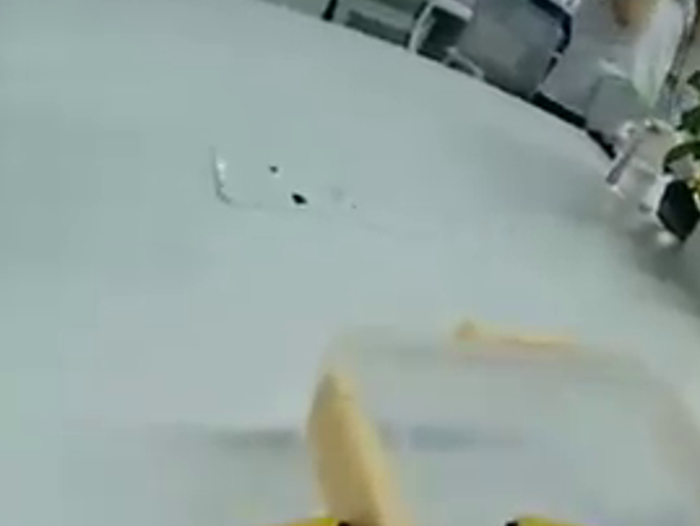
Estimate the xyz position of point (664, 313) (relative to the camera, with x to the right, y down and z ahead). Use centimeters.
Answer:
(32.3, 5.3, 49.9)

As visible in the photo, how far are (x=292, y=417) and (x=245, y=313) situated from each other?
60mm

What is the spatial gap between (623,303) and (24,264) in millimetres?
476

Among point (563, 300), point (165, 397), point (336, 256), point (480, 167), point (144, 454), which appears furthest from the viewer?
point (480, 167)

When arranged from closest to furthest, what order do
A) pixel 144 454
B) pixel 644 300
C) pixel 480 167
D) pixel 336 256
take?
pixel 144 454 < pixel 336 256 < pixel 644 300 < pixel 480 167

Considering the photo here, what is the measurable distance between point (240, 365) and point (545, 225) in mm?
397

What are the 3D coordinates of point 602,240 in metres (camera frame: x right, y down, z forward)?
(0.290, -0.026, 0.586)

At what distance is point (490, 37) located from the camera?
2204 mm

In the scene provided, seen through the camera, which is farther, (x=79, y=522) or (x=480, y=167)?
(x=480, y=167)

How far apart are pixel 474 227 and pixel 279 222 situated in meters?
0.188

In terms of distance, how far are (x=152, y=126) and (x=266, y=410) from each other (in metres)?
0.232

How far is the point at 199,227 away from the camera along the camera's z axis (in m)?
0.295

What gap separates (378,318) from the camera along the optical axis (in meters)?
0.299

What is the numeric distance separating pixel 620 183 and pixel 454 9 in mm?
2318

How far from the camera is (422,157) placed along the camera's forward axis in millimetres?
529

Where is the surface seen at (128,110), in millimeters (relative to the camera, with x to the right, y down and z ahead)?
(-161, -107, 361)

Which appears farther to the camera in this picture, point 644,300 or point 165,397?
point 644,300

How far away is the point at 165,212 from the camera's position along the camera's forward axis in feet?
0.960

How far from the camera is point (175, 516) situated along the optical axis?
16.5cm

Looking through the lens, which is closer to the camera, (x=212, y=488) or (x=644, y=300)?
(x=212, y=488)

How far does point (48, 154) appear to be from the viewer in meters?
0.284

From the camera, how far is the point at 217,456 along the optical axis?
0.631ft

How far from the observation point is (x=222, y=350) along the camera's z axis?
23.5 cm
